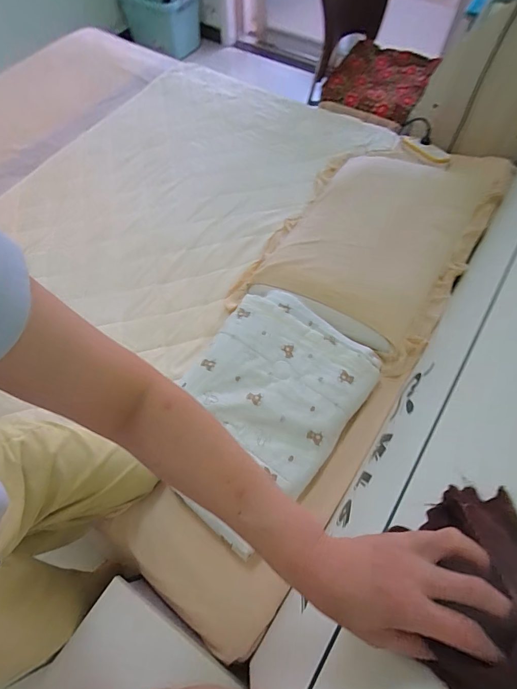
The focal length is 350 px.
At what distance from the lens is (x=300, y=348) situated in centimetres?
80.6

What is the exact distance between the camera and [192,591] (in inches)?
25.00

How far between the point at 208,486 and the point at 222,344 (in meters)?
0.52

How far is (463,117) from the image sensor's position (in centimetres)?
121.7

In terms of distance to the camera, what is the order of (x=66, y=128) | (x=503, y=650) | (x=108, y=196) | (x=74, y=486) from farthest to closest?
(x=66, y=128) > (x=108, y=196) > (x=74, y=486) > (x=503, y=650)

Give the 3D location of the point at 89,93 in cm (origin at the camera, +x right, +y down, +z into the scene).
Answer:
(-66.0, -97.3, 145.1)

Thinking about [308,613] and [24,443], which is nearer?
[24,443]

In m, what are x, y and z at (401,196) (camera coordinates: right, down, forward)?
(0.419, -0.429, 1.076)

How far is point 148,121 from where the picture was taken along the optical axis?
1.41m

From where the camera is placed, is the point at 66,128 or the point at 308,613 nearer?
the point at 308,613

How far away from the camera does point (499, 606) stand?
0.727 ft

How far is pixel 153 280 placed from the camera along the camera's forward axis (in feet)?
3.42

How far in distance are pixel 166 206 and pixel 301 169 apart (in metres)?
0.47

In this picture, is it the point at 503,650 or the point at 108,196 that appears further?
the point at 108,196

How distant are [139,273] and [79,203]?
1.138ft

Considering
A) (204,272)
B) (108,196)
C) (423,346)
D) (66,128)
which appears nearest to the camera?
(423,346)

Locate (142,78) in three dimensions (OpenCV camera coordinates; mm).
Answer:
(-470, -1069, 1509)

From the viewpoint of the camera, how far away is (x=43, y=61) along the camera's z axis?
4.726ft

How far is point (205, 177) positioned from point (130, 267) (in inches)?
18.28

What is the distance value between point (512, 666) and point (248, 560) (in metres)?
0.51

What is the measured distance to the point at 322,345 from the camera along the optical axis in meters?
0.81

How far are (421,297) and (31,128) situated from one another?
4.596 ft

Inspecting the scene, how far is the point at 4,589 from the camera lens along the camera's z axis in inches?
19.87
